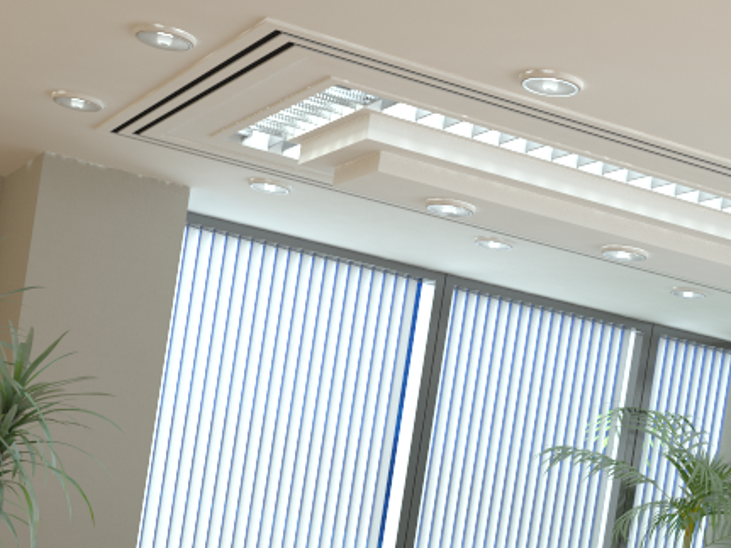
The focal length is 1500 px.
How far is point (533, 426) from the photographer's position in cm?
990

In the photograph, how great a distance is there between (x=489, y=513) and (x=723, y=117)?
4.72m

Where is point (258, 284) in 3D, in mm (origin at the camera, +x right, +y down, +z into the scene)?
(-645, 69, 9180)

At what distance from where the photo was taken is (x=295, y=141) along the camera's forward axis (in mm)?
6860

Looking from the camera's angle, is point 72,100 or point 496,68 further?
point 72,100

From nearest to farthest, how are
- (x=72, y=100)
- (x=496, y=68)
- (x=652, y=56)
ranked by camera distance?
(x=652, y=56), (x=496, y=68), (x=72, y=100)

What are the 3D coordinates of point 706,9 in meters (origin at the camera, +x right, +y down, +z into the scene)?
(0.99, -0.75, 4.56)

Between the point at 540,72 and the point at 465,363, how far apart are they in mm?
4551

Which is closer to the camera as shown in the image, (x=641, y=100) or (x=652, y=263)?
(x=641, y=100)

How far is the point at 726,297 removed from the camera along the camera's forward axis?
351 inches

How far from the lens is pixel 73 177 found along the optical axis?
7.93m

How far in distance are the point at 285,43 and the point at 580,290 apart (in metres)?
4.41

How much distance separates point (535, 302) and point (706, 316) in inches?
43.0

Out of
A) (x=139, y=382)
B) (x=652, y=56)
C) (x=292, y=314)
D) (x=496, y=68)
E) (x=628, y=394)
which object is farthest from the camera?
(x=628, y=394)

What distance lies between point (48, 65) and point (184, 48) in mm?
870

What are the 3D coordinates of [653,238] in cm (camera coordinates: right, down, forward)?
(131, -15, 692)

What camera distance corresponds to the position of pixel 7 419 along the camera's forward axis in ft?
12.6

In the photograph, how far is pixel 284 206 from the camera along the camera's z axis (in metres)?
8.29

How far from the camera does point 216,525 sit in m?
8.88

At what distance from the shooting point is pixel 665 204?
268 inches

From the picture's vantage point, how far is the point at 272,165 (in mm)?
7328

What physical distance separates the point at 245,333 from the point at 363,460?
111 centimetres

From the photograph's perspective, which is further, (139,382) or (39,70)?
(139,382)
